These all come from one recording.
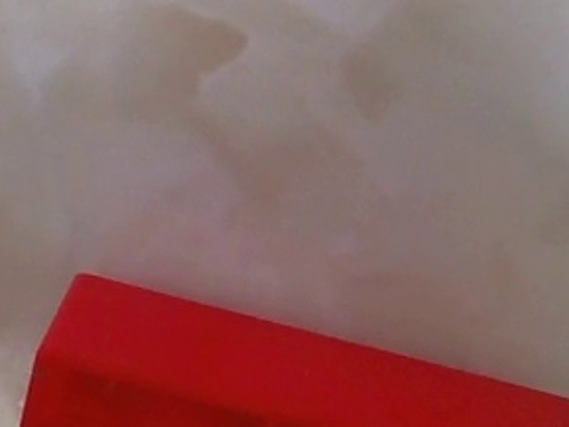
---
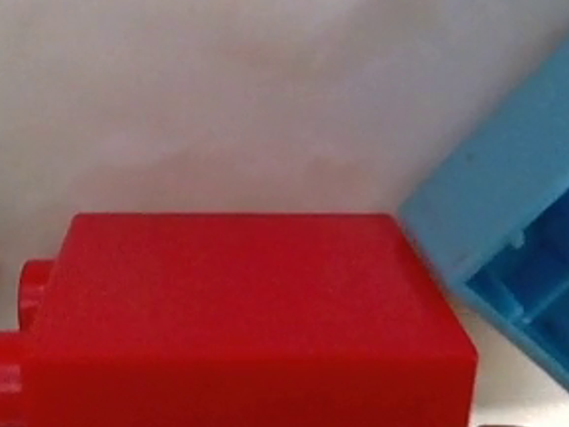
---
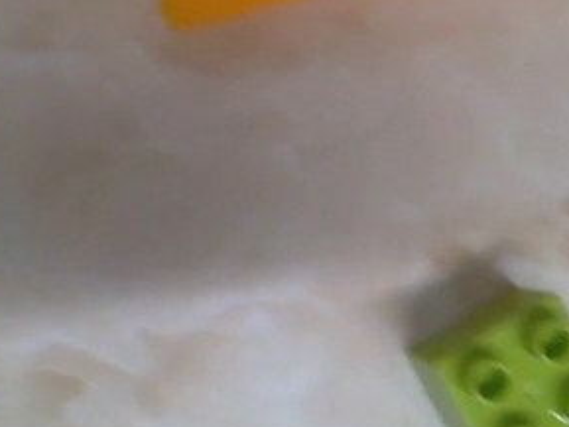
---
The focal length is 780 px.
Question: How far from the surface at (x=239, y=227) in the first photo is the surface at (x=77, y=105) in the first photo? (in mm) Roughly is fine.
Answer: It's about 24 millimeters.

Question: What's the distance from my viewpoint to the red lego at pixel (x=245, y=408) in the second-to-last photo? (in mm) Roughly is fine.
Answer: I'd say 67 millimeters.

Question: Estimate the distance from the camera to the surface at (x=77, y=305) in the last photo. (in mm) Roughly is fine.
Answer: I'd say 174 millimeters.

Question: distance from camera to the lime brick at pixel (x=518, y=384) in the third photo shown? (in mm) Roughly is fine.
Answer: Estimated at 171 millimeters.

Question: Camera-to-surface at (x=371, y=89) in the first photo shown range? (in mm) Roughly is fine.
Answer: The surface at (x=371, y=89) in the first photo shown sits about 91 millimeters away.

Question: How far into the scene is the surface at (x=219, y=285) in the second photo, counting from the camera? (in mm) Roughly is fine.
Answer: Around 76 millimeters.

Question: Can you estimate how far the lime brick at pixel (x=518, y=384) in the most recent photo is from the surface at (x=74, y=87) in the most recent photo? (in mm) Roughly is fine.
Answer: It comes to 118 millimeters.

